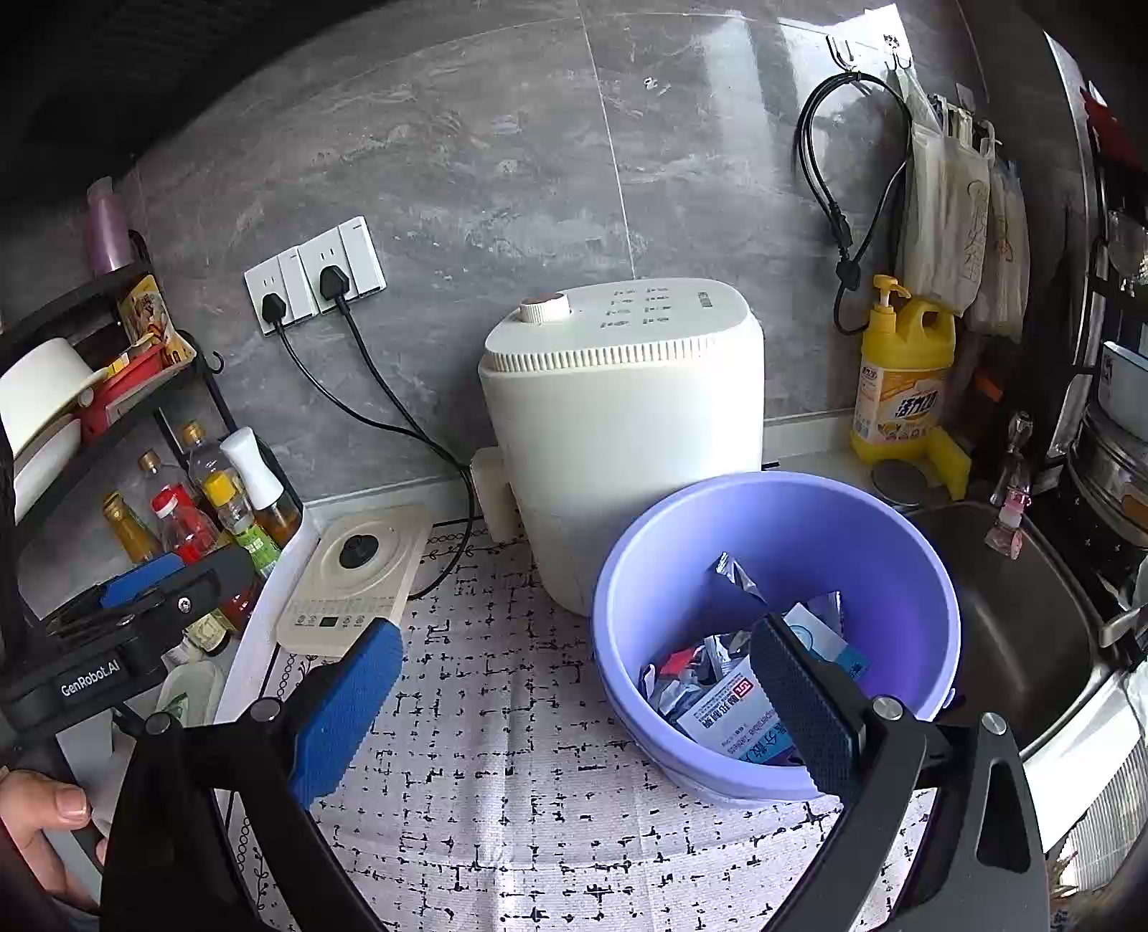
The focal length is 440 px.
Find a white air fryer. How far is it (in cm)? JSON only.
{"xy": [623, 393], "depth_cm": 24.6}
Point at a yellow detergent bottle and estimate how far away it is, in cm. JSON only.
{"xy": [910, 344], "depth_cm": 37.7}
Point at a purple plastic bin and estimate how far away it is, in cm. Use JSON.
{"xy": [807, 535], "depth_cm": 26.6}
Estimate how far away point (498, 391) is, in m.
0.276
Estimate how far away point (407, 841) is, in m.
0.246
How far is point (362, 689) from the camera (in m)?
0.085
